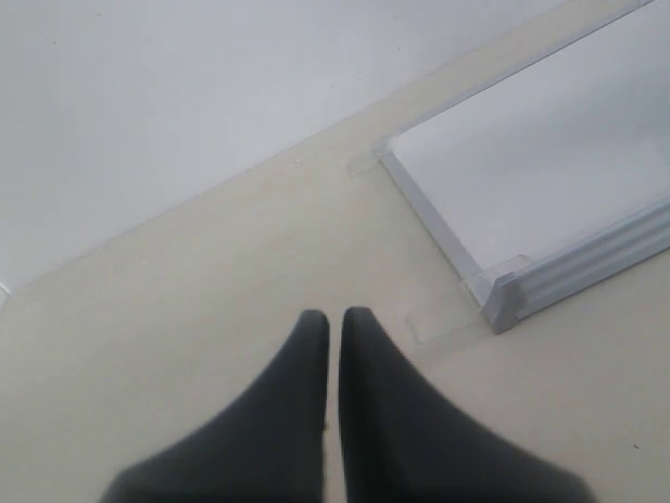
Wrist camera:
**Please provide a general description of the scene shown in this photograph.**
A plain beige surface fills much of the view, with a white area beyond it at the upper left. A white panel with a grey frame rests against the surface at the right, with clear strips at its corners. Two dark gripper fingers extend into view from the bottom.

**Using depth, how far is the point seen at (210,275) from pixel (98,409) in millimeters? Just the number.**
153

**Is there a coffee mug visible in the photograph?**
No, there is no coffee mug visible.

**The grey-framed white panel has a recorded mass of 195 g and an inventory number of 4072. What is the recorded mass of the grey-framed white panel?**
195 g

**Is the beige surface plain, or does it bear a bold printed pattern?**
The beige surface is plain, with only faint small marks.

